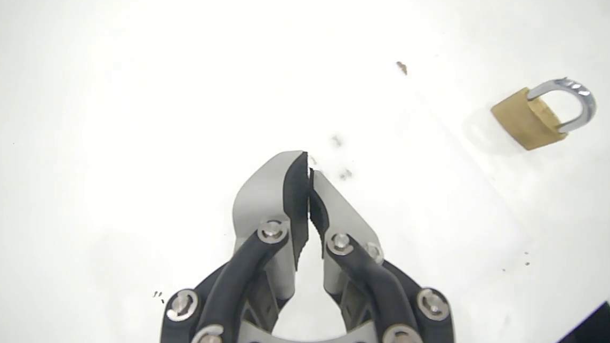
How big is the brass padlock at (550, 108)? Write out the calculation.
Physical size: about 5.8 cm
Edges: (509, 133), (585, 88)
Size in the image = sqrt((585 - 509)^2 + (133 - 88)^2) = 88 px
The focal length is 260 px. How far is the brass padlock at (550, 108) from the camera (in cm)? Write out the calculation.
Depth = focal length * physical size / size in the image = 260 * 5.8 / 88 = 17.1 cm
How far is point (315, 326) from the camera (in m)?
0.176
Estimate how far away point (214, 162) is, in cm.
19.6
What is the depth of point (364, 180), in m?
0.194
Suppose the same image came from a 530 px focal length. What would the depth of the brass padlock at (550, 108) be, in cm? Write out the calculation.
Depth = focal length * physical size / size in the image = 530 * 5.8 / 88 = 34.9 cm
